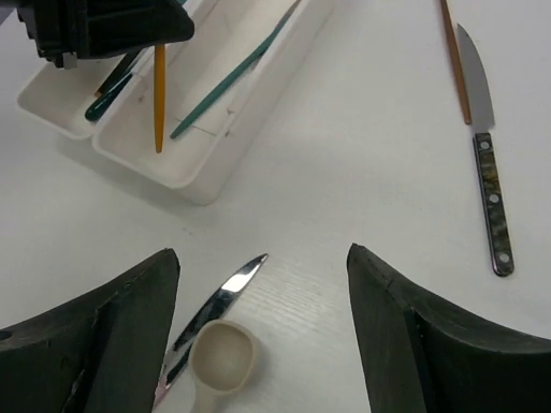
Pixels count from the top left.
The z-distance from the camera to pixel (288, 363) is 0.299 m.
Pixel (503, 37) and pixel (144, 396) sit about 0.411 m from each other.
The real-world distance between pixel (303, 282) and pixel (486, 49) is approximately 0.264 m.
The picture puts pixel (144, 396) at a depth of 0.111 m.
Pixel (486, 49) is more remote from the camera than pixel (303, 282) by 0.055 m.
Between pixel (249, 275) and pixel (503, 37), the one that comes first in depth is pixel (249, 275).
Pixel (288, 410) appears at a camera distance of 0.286 m.
